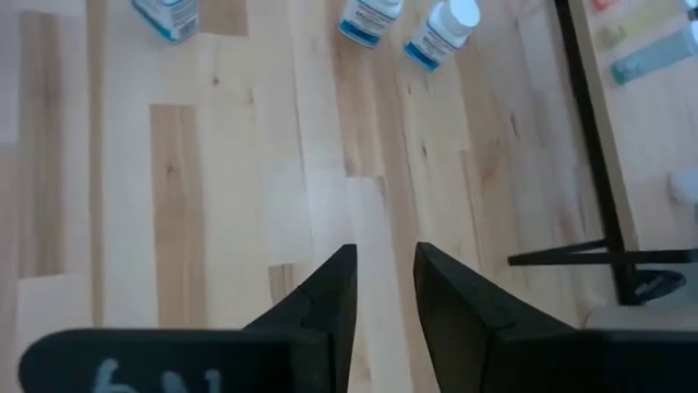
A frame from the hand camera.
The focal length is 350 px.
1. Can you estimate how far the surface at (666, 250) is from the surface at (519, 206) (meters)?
roughly 0.175 meters
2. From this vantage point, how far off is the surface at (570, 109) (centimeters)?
I'd estimate 54.0 centimeters.
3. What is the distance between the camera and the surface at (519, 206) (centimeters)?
Around 46.4 centimeters.
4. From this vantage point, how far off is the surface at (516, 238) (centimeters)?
The camera is 45.3 centimeters from the surface at (516, 238).
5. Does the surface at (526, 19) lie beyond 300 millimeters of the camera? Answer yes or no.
yes
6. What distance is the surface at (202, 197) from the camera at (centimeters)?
31.3 centimeters from the camera.
